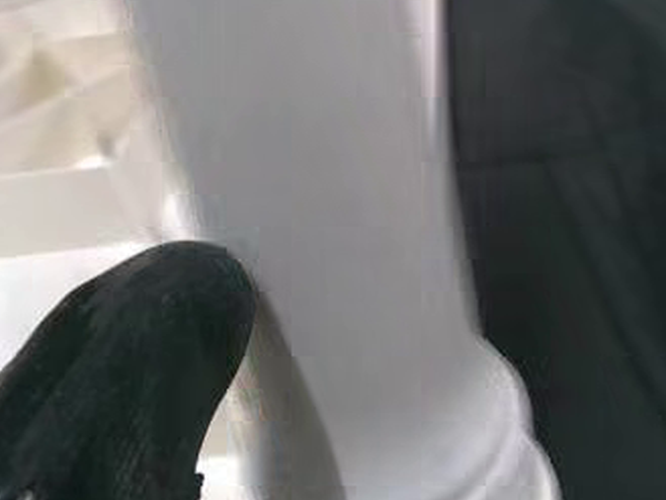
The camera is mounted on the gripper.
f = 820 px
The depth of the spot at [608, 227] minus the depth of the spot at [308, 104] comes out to 16.3cm.
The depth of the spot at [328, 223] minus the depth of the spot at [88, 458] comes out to 3.6cm.
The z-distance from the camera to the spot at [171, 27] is 9.3cm.
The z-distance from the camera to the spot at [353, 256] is 10.5cm.
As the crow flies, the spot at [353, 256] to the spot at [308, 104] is 2.1cm.
